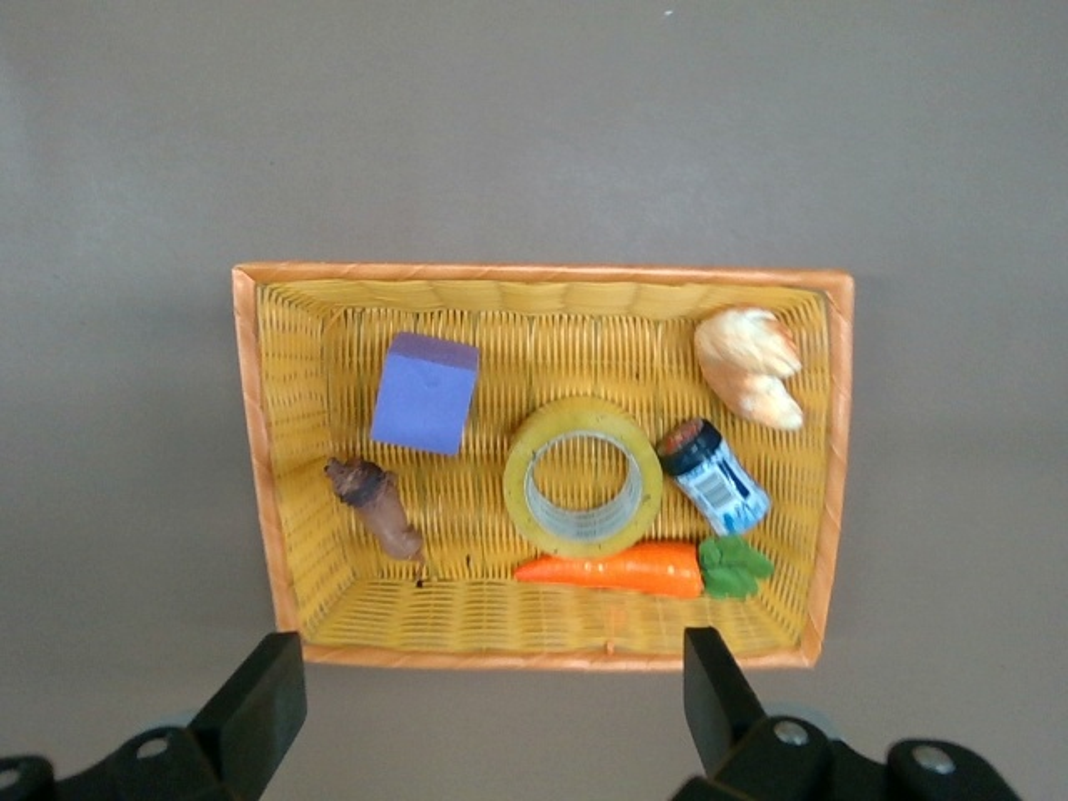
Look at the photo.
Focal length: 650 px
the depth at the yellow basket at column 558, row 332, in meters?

About 0.474 m

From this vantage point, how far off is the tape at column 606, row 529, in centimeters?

About 46.6 cm

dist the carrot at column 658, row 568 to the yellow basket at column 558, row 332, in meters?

About 0.190 m

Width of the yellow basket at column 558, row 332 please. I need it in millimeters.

About 395 mm

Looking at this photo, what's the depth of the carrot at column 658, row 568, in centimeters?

About 48.1 cm

